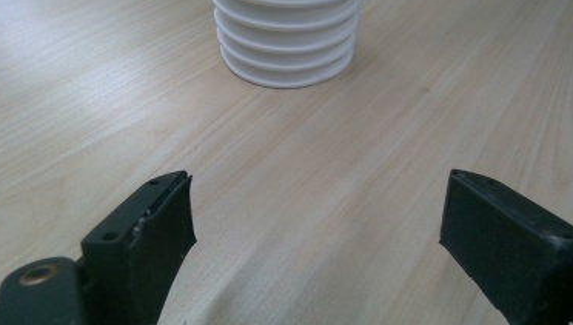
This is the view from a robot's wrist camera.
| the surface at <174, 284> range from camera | 12.3 cm |
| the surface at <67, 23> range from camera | 23.8 cm |
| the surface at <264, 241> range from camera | 13.5 cm |
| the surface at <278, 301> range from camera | 12.0 cm |
